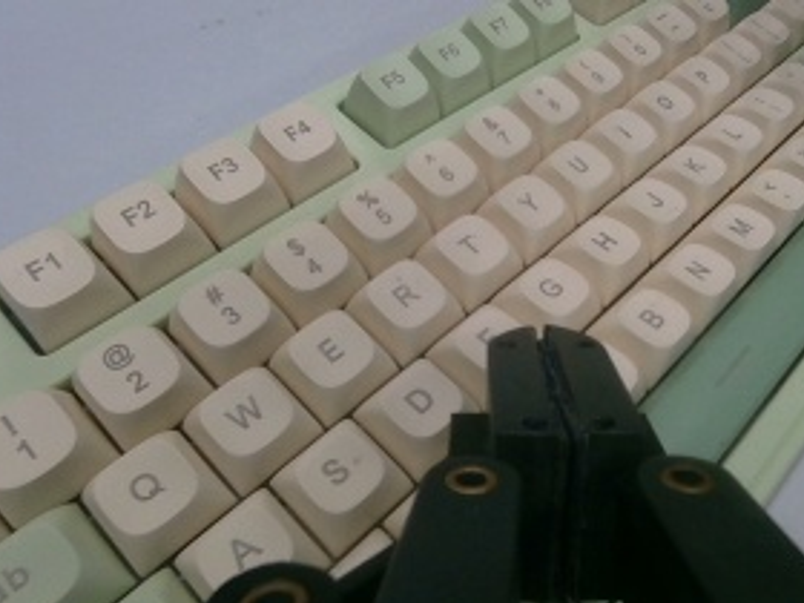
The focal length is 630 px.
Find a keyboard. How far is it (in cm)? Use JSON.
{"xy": [658, 176], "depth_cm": 15.4}
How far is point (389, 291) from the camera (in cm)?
12.4
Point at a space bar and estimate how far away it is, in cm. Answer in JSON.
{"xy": [704, 403], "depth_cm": 12.0}
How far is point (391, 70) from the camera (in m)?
0.151
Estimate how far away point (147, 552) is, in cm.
9.7
